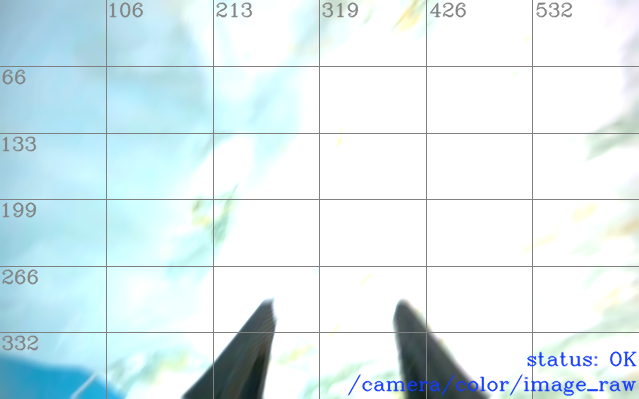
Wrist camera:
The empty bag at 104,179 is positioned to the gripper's left.
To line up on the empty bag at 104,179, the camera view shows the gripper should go up.
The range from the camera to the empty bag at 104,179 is 15 cm.
